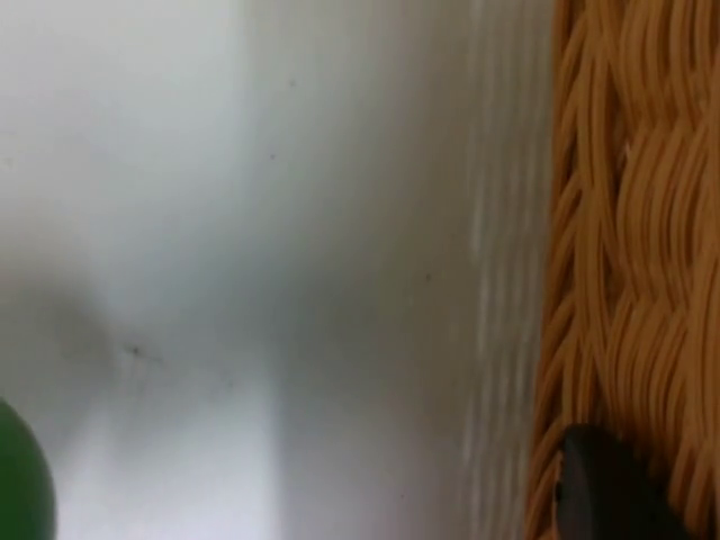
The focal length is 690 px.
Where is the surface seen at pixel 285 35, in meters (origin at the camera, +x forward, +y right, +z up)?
(0.115, -0.013, 0.041)

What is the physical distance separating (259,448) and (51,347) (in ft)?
0.133

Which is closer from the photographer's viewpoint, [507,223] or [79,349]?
[79,349]

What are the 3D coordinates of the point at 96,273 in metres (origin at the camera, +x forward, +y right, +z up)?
(0.106, -0.041, 0.001)

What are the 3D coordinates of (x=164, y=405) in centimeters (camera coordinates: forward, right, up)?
(11.5, -3.3, -2.0)

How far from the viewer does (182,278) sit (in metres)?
0.113

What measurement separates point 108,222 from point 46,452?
0.037 metres

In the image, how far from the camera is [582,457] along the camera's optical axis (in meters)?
0.100

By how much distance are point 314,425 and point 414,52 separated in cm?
7.2

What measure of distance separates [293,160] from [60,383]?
2.03 inches

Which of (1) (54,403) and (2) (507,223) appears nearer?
(1) (54,403)

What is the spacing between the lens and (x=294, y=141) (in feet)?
0.390

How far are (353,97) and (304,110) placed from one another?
1.0 cm

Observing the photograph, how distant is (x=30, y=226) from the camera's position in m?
0.101

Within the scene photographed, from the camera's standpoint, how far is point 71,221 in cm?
10.3

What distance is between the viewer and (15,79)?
0.320 ft

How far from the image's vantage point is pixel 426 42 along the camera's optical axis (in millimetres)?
127

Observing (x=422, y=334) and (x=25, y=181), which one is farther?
(x=422, y=334)

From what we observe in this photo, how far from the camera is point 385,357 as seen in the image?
136 mm

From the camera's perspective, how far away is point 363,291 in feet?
0.430
